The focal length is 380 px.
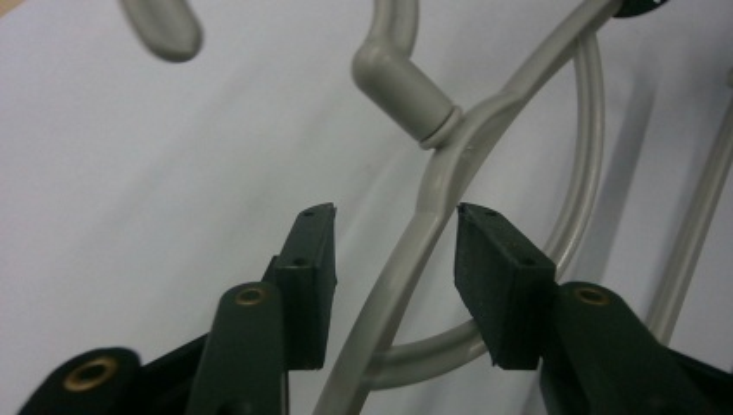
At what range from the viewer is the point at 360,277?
6.78 inches

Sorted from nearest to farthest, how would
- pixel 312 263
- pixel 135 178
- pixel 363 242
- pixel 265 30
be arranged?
pixel 312 263
pixel 363 242
pixel 135 178
pixel 265 30

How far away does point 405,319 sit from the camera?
163 mm

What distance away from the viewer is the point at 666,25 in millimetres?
246

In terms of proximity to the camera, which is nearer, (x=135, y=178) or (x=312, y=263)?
(x=312, y=263)

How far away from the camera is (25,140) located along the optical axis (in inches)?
8.59

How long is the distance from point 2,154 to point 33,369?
132mm

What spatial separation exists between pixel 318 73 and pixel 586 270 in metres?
0.19

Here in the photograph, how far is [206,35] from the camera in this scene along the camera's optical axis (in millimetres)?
259

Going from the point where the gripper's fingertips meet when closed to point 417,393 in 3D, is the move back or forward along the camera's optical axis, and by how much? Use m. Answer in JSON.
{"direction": "forward", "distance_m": 0.035}

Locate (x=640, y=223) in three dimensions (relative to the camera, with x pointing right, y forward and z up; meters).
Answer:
(0.133, 0.180, -0.008)

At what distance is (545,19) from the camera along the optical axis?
25.2 cm

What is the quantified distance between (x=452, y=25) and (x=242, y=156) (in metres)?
0.17

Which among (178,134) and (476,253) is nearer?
(476,253)

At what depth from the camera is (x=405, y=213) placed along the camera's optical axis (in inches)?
7.37

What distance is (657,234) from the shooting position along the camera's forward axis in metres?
0.18

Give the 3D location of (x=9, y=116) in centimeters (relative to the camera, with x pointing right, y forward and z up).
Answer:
(-21.8, 22.8, 5.5)

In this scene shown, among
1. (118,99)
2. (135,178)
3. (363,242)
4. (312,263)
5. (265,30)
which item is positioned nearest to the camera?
(312,263)

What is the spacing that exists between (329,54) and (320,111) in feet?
0.16

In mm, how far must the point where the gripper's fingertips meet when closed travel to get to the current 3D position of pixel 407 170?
91

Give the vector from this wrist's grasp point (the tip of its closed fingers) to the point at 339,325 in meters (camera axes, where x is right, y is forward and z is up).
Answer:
(-0.021, 0.048, -0.044)

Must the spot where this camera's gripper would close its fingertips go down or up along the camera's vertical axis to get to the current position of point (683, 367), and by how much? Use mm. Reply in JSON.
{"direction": "down", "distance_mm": 18}

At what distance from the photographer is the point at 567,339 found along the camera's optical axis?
0.197ft

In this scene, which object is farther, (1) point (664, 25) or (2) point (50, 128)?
(1) point (664, 25)

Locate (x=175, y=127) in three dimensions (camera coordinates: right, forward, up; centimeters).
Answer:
(-11.2, 22.0, 4.7)

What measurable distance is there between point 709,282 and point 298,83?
0.769 ft

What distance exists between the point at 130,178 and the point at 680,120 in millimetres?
307
